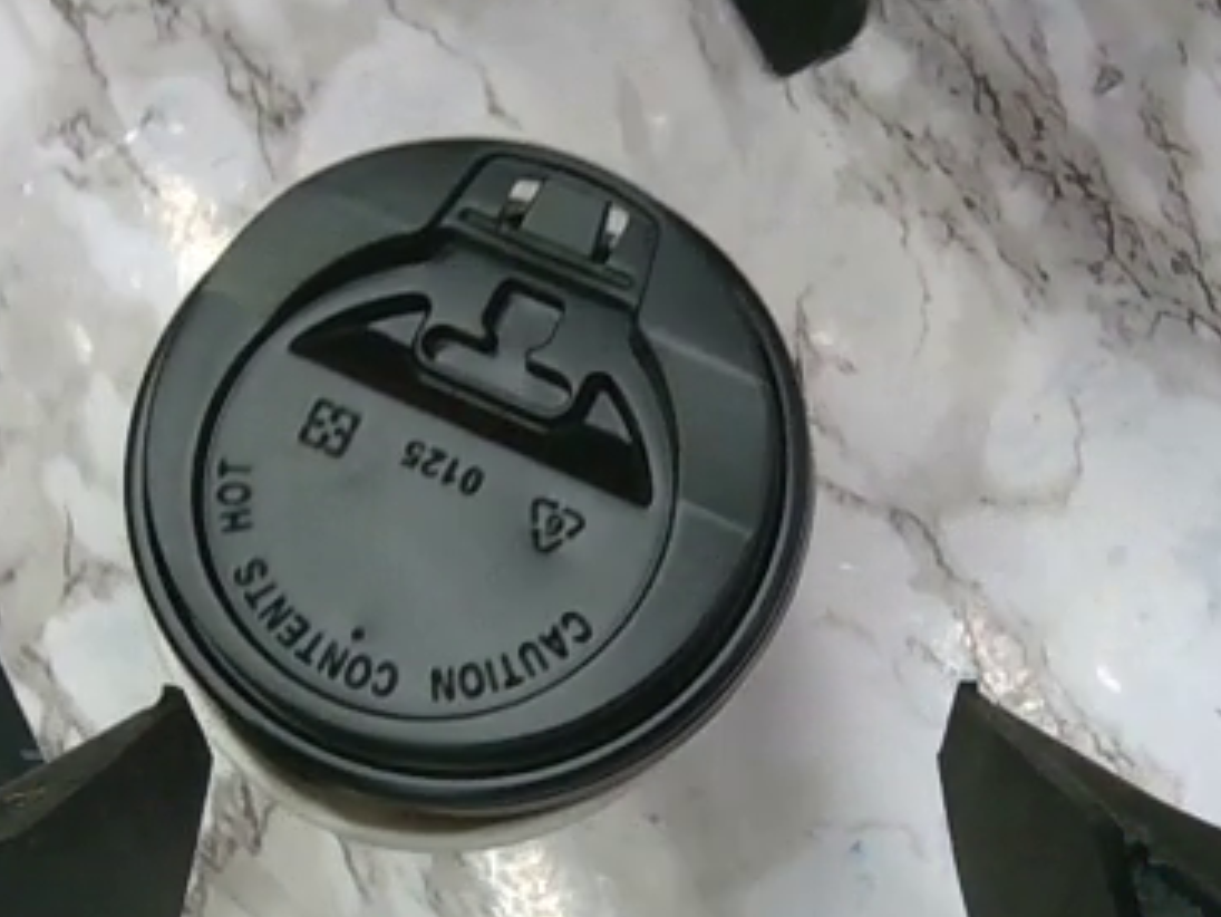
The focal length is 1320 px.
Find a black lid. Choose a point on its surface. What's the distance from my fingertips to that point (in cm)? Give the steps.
Where the fingertips would meet: pixel (567, 740), depth ≈ 14.9 cm
Black lid: pixel (473, 473), depth ≈ 16.3 cm
Ahead = object depth - fingertip depth = 16.3 - 14.9 = 1.4 cm
Right of the fingertips ≈ -1.2 cm
Down from the fingertips ≈ -3.1 cm
Distance = √(ahead² + right² + down²) = √(1.4² + (-1.2)² + (-3.1)²) = 3.6 cm
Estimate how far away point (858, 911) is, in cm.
27.8
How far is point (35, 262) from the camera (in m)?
0.299
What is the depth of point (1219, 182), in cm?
27.1
